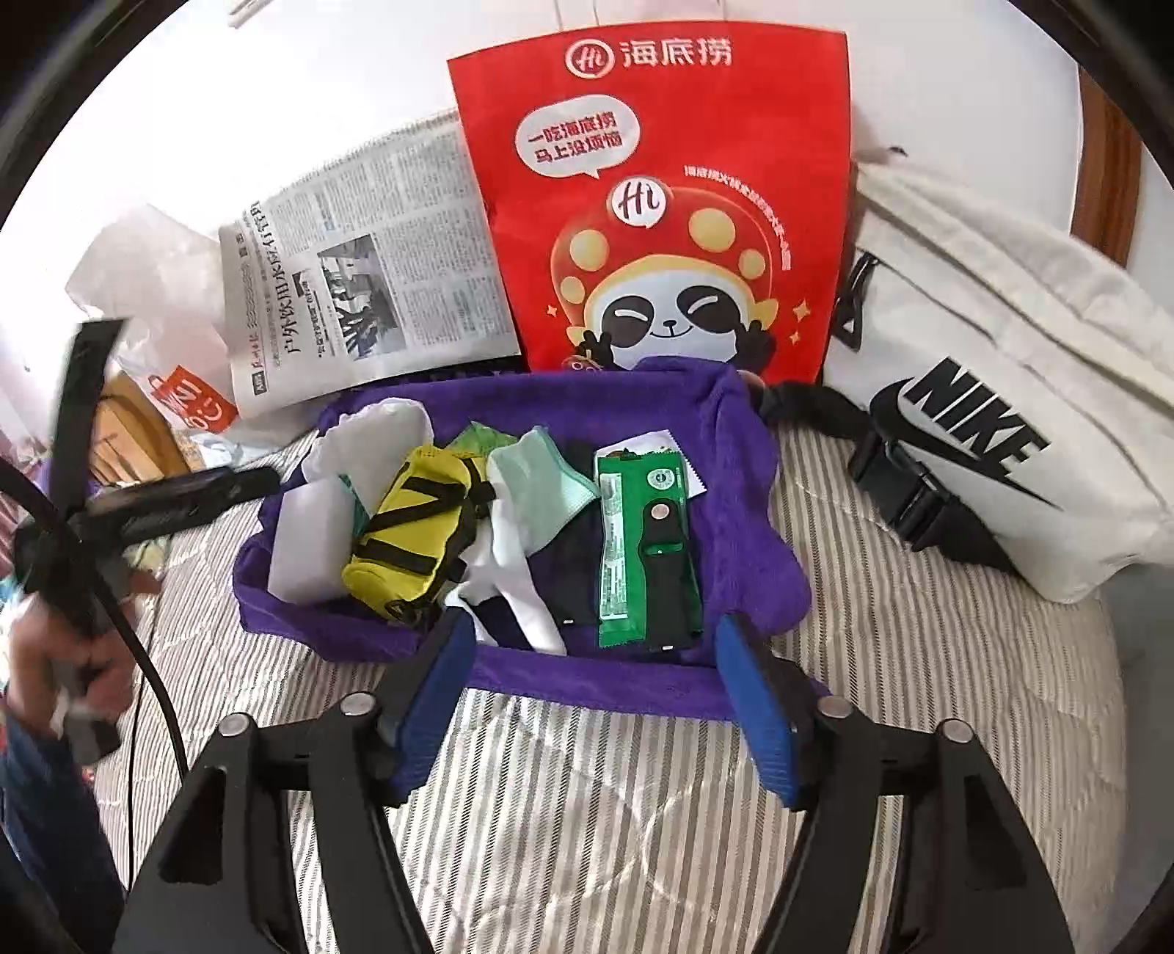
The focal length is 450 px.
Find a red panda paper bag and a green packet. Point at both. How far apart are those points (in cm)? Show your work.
Red panda paper bag: at (662, 173), depth: about 21.3 cm
Green packet: at (650, 601), depth: about 23.2 cm
Offset across the image: about 24.5 cm
Depth offset = 23.2 - 21.3 = 1.9 cm
Distance = sqrt(offset across the image^2 + depth offset^2) = sqrt(24.5^2 + 1.9^2) = 24.6 cm
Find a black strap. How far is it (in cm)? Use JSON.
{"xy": [910, 498], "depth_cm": 22.4}
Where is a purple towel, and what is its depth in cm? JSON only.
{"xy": [748, 571], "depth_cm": 20.7}
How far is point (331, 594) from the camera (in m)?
0.234
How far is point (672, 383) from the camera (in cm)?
30.2
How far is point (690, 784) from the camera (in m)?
0.179
